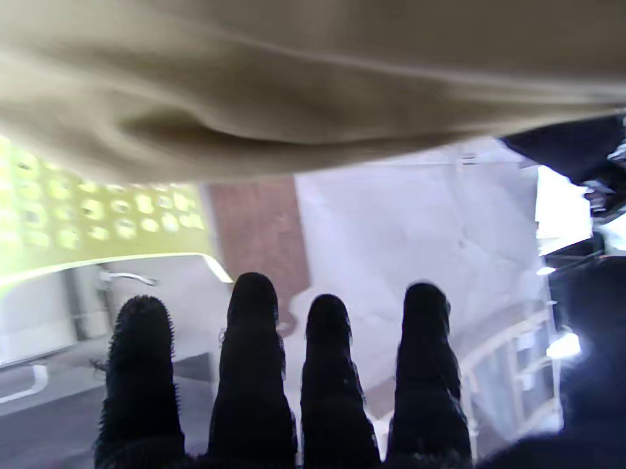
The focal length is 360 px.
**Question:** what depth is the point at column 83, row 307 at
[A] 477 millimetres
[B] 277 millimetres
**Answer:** [A]

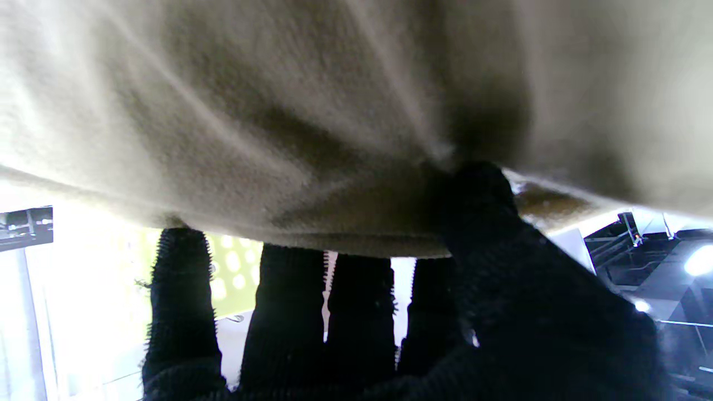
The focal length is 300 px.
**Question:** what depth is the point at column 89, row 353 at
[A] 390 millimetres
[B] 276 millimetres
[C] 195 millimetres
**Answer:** [A]

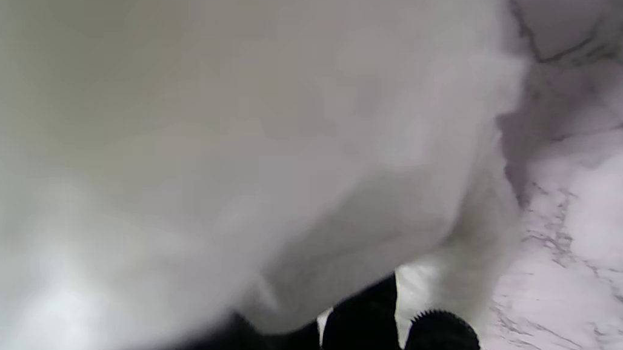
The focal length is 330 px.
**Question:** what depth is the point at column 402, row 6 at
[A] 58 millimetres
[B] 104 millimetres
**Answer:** [B]

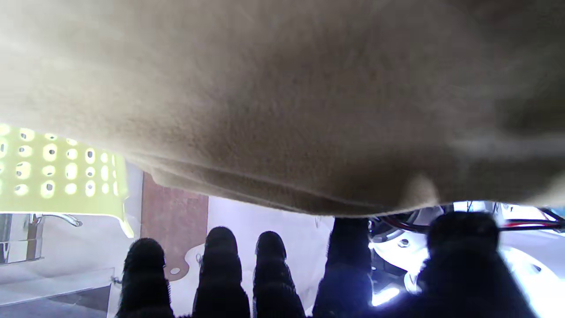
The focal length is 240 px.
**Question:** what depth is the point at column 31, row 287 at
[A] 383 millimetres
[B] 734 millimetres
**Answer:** [A]

